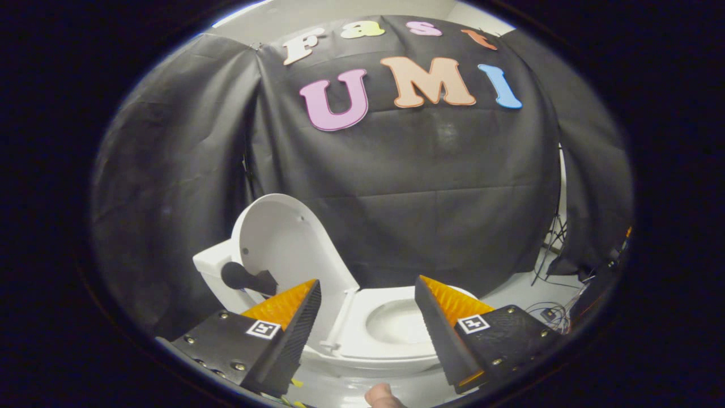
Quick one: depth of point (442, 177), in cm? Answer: 69.7 centimetres.
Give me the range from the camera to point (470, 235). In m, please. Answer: 0.721 metres.
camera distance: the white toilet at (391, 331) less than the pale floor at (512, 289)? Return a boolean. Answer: True
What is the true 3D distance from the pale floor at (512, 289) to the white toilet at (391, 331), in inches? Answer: 35.1 inches.
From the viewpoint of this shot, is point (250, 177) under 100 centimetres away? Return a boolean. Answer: True
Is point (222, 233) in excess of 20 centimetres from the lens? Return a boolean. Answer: True
